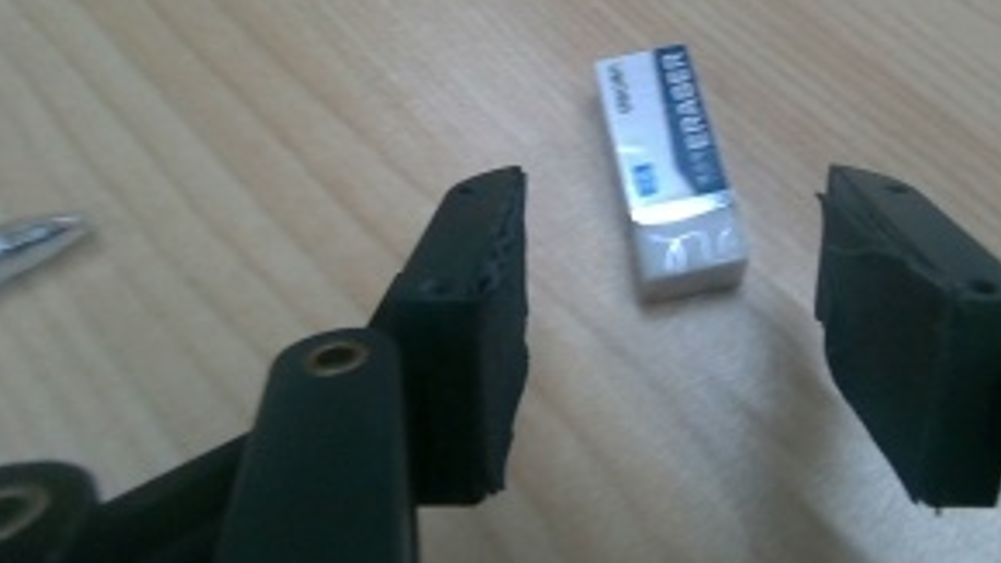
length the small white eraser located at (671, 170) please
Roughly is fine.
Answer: 2 in
